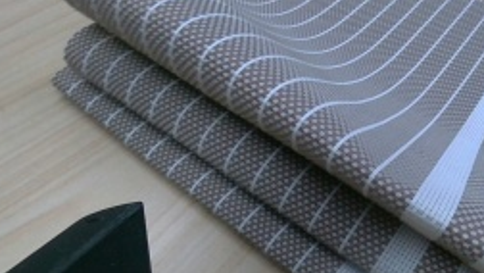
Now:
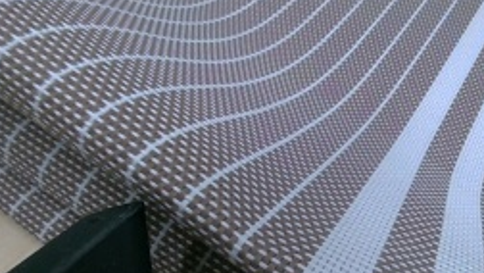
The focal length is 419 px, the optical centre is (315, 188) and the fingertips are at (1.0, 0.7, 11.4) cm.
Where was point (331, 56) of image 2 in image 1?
[400, 70]
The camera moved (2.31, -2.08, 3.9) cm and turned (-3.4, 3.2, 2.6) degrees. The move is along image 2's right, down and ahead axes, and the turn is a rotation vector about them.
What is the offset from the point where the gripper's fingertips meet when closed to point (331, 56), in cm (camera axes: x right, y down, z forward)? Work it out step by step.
Same point in image 1: (400, 70)
Lens distortion: small
With the camera's turn undone = (400, 70) rotated by (3.4, -3.2, -2.6) degrees = (371, 41)
Disparity in x = 371 - 331 = 40 px
Pixels from centre = 371 - 315 = 56 px
Depth = (focal length * move right - pixels from centre * move ahead) / disparity = (419 * 2.31 - 56 * 3.9) / 40 = (967.89 - 218.4) / 40 = 749.49 / 40 = 18.7 cm
Right of the camera = (x - centre x) * depth / focal length = (331 - 315) * 18.7 / 419 = 0.7 cm
Down from the camera = (y - centre y) * depth / focal length = (56 - 188) * 18.7 / 419 = -5.9 cm
From the fingertips = (right, down, depth) - fingertips = (0.7, -5.9, 18.7) - (1.0, 0.7, 11.4) = (-0.3, -6.6, 7.3) cm
Between the fingers? no
